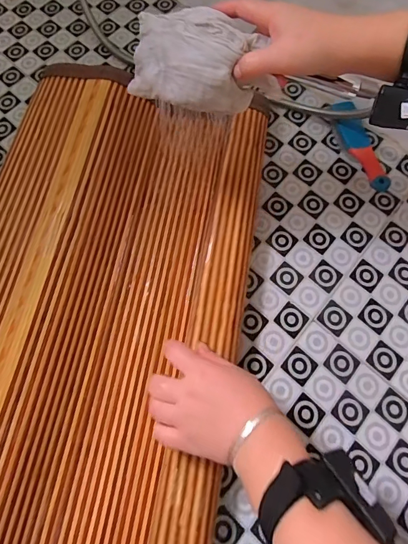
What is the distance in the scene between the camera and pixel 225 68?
0.333 meters

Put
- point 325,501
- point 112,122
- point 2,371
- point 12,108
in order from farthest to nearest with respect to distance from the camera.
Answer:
point 12,108
point 112,122
point 2,371
point 325,501

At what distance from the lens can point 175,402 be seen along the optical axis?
0.394 metres

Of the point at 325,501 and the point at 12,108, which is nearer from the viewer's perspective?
the point at 325,501

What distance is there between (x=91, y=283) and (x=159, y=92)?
25.7 centimetres

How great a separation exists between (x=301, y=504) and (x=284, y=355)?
8.23 inches

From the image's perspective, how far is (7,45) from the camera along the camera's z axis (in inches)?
24.61

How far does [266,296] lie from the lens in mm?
529

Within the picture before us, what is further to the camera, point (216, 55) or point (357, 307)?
point (357, 307)

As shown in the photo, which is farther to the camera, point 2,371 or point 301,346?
point 301,346

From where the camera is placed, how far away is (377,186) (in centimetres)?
51.9

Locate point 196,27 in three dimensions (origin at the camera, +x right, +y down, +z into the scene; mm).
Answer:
(-7, -234, 332)

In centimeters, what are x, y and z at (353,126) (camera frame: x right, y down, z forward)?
(22.5, -22.2, 55.0)

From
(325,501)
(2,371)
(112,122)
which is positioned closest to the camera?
(325,501)

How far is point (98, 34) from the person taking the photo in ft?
2.011

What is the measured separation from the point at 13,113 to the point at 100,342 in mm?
400

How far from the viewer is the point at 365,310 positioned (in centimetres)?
52.3

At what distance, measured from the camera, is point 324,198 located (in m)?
0.557

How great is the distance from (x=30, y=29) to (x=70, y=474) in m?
0.699

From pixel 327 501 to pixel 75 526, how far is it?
28.9 cm

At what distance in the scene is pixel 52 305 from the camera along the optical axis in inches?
18.69

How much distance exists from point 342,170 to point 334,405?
0.319 metres

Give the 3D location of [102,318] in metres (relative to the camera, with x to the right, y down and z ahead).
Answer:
(-0.126, 0.051, 0.503)
